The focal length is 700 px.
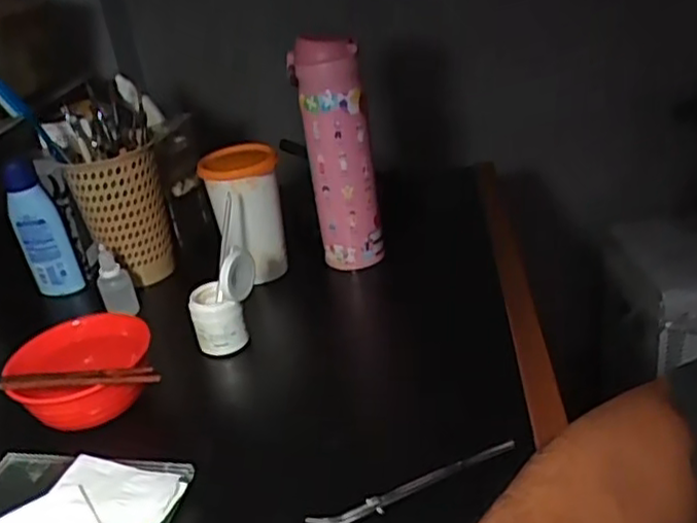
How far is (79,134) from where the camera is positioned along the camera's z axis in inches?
27.82

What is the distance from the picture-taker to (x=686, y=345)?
1069 millimetres

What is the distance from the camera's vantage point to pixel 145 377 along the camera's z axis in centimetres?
48.7

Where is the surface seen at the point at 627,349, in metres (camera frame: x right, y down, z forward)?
(0.450, 0.142, 1.138)

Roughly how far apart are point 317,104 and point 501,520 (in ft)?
1.344

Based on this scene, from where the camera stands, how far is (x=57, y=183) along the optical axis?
2.264 feet

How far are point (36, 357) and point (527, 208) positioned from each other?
0.970 metres

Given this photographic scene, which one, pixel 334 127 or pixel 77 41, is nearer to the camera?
pixel 334 127

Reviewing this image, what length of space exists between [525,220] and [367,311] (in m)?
0.647

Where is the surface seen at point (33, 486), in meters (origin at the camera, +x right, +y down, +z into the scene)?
(-0.219, 0.157, 0.482)

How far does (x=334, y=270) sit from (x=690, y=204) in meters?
0.778

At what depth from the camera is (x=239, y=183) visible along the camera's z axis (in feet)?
2.055

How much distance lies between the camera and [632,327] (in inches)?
44.42

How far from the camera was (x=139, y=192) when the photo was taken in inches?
26.76

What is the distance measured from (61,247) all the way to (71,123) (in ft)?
0.415

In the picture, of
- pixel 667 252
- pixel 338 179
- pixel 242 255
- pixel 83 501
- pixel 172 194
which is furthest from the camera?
pixel 667 252

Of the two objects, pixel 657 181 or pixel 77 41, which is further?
pixel 657 181

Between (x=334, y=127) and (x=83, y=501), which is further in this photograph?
(x=334, y=127)

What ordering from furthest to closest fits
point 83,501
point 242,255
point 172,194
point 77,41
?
point 77,41 > point 172,194 > point 242,255 > point 83,501

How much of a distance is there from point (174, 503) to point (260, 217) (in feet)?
0.964

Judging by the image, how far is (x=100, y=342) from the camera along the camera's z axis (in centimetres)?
56.2

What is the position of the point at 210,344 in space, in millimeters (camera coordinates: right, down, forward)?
(-117, 70, 588)

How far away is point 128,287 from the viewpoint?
2.177 ft
